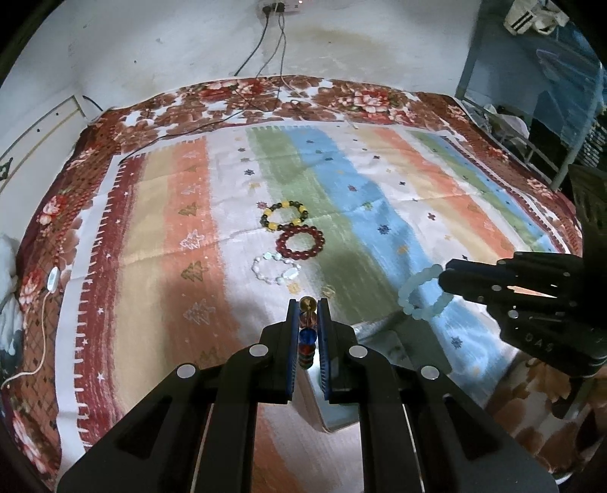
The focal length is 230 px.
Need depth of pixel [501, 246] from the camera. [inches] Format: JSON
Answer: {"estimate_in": 17}
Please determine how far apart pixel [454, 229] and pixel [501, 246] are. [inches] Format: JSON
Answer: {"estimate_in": 6}
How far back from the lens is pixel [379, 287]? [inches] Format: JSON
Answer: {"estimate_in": 13}
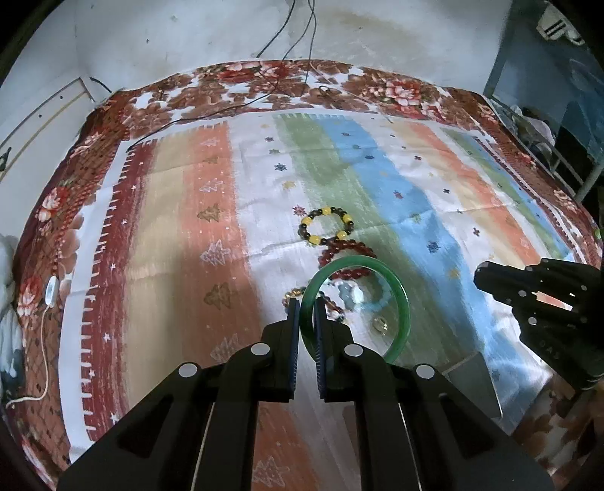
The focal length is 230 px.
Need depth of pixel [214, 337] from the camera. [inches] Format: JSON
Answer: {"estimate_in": 9}
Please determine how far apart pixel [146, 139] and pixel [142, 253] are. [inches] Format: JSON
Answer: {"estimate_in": 15}
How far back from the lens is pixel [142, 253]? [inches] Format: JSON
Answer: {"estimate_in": 11}
